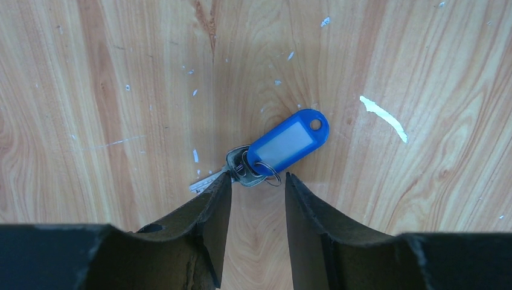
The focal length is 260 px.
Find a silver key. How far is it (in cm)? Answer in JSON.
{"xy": [244, 175], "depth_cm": 15.0}
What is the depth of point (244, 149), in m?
0.148
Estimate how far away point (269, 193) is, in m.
0.159
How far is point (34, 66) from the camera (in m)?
0.152
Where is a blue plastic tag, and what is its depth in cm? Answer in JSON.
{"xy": [292, 140], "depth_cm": 13.6}
